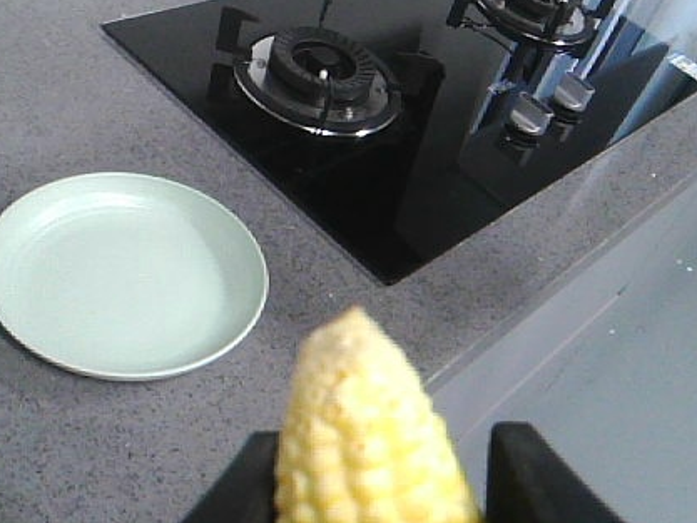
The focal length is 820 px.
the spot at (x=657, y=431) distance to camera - 1818 millimetres
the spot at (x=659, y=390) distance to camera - 1912 millimetres
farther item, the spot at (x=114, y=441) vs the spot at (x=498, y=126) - the spot at (x=498, y=126)
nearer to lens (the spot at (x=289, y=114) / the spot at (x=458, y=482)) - the spot at (x=458, y=482)
